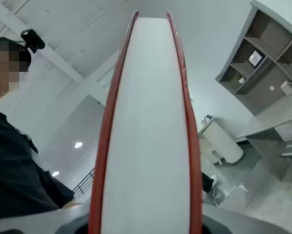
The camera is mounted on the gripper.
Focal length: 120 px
The vector from the white page block @ (145, 167) to the spot at pixel (103, 41) has a length of 216.4cm.
By my estimate, the white page block @ (145, 167) is 5.9cm from the camera.
The spot at pixel (230, 190) and the spot at pixel (168, 164) sit about 165.9cm from each other.
